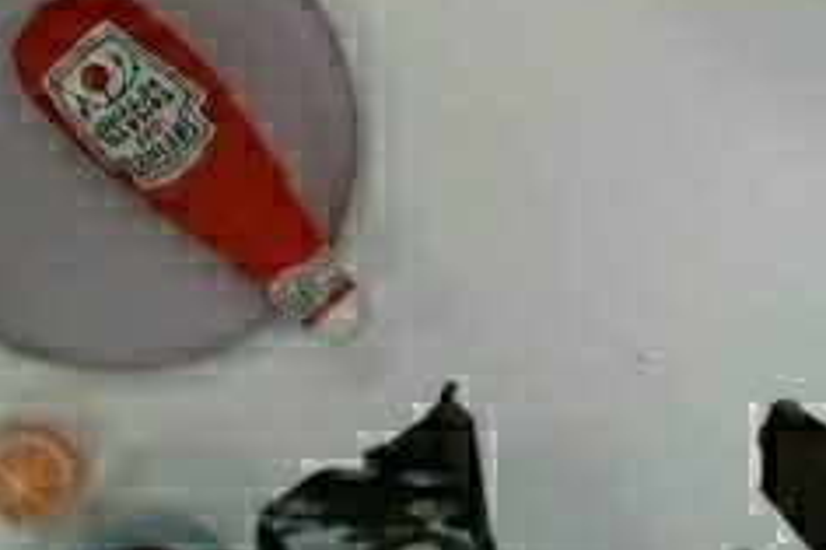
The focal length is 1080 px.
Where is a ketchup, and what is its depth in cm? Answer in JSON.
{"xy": [117, 78], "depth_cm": 51.6}
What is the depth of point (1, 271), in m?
0.56
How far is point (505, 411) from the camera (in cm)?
56.6
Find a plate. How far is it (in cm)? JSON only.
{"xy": [50, 257], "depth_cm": 56.3}
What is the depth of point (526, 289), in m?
0.57
